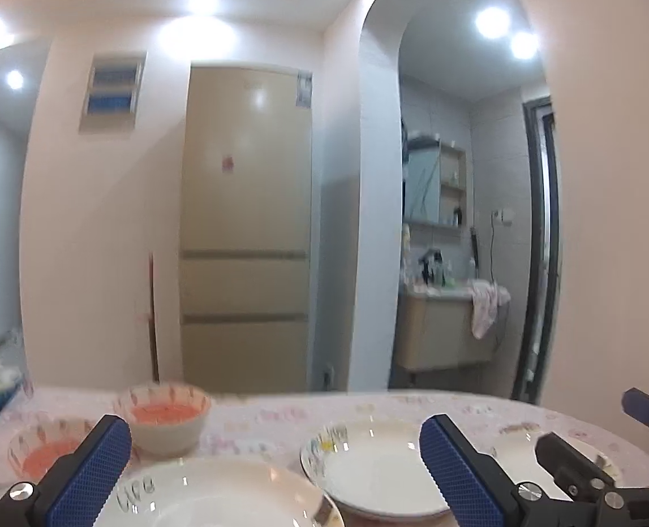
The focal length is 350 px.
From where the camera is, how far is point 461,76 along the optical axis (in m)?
2.085

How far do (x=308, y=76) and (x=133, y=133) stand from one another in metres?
0.937

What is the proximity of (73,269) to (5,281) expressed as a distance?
7.927 feet

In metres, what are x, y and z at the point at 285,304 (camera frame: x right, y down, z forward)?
(-0.155, 0.163, 1.377)

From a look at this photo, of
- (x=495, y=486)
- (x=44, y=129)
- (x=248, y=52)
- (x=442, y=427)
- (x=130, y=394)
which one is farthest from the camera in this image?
(x=248, y=52)

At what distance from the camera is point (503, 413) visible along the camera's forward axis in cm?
51.6

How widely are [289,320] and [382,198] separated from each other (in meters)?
0.721

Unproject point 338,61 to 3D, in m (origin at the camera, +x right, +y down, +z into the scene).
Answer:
(0.118, -1.162, 1.752)

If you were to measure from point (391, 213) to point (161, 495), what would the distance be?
1541mm

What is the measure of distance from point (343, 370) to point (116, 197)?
1445 mm

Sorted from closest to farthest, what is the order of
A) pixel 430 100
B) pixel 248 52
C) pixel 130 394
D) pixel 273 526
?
1. pixel 273 526
2. pixel 130 394
3. pixel 248 52
4. pixel 430 100

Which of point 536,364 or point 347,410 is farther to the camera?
point 536,364

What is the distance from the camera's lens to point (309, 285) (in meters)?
1.416

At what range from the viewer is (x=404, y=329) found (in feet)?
5.821

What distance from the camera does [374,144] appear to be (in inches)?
62.84

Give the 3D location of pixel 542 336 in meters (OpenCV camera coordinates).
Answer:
(1.495, 0.418, 1.980)

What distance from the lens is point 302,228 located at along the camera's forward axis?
4.576ft

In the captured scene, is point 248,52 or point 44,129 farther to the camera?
point 248,52

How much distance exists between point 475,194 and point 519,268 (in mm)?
674

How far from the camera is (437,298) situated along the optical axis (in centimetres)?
174.1

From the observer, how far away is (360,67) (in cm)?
156.0

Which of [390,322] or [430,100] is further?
[430,100]

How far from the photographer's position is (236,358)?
1.302 meters
